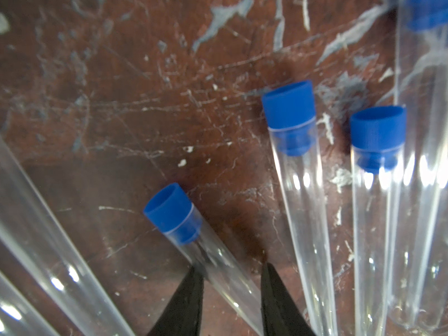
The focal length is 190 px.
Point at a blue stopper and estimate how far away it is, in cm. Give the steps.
Location: (376, 124)
Edge pixels: (377, 107), (381, 166)
Span in pixels = sqrt((381 - 377)^2 + (166 - 107)^2) = 59 px
Real span ≈ 1.9 cm
Depth = focal length * real span / span in pixels = 190 * 1.9 / 59 = 6.1 cm
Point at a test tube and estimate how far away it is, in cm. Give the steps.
Location: (203, 249)
Edge pixels: (200, 272), (227, 248)
Span in pixels = sqrt((227 - 200)^2 + (272 - 248)^2) = 36 px
Real span ≈ 1.7 cm
Depth = focal length * real span / span in pixels = 190 * 1.7 / 36 = 9.0 cm
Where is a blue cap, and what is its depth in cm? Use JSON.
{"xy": [177, 214], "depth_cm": 7.0}
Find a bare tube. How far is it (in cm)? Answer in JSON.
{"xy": [63, 279], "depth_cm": 9.3}
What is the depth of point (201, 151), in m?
0.073
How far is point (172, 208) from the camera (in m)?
0.069
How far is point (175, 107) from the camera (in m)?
0.067
